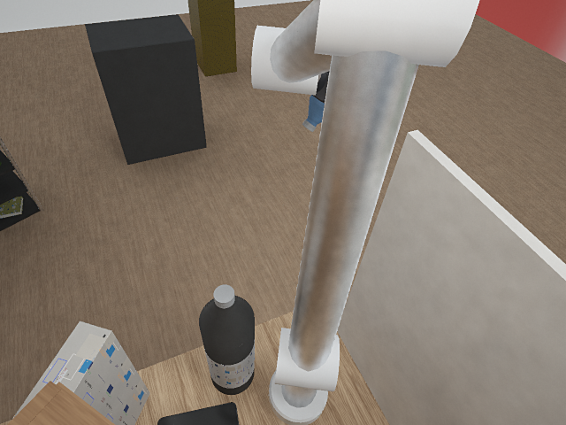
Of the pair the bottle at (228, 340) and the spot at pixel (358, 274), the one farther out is the spot at pixel (358, 274).
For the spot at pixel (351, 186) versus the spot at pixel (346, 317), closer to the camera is the spot at pixel (351, 186).
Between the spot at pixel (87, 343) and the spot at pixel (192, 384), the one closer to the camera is the spot at pixel (87, 343).
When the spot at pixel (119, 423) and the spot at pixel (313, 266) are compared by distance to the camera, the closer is the spot at pixel (313, 266).
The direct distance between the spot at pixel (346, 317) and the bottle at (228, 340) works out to 53.6 cm.
